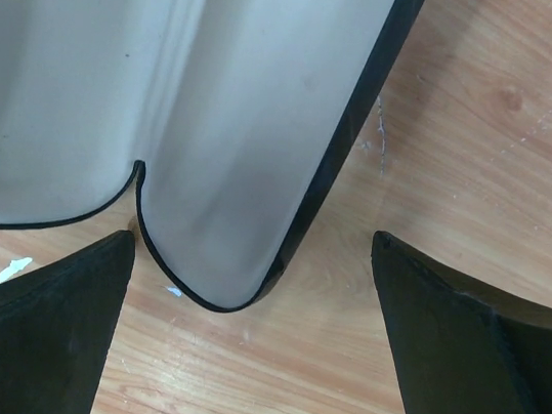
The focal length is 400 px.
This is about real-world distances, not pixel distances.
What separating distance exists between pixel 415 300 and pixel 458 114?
6.5 cm

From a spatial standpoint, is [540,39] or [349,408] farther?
[349,408]

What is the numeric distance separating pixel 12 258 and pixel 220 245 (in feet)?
0.282

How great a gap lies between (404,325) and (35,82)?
0.136m

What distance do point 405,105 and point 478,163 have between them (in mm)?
35

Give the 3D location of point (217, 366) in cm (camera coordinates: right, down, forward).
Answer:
(-2.6, 7.1, 18.1)

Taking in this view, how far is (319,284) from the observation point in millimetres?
162

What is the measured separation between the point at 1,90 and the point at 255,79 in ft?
0.267

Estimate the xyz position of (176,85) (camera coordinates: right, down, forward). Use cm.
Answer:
(-3.2, -3.9, 12.6)

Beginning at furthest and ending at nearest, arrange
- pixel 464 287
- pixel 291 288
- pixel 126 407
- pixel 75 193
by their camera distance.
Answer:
pixel 126 407 > pixel 291 288 > pixel 75 193 > pixel 464 287

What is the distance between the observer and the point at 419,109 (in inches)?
5.18

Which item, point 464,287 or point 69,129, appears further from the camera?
point 69,129

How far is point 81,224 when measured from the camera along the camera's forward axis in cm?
15.0

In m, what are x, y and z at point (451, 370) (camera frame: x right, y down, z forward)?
(0.038, 0.035, 0.088)

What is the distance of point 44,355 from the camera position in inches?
3.59

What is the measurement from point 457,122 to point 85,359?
5.37 inches

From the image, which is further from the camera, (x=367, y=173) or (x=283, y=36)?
(x=367, y=173)

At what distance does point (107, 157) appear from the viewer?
13.5 centimetres

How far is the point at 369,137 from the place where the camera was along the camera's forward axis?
13.6cm

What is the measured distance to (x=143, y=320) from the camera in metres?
0.169

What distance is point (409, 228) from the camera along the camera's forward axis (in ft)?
0.495

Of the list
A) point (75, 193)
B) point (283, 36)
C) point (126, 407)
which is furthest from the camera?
point (126, 407)

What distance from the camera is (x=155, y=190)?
14.2cm
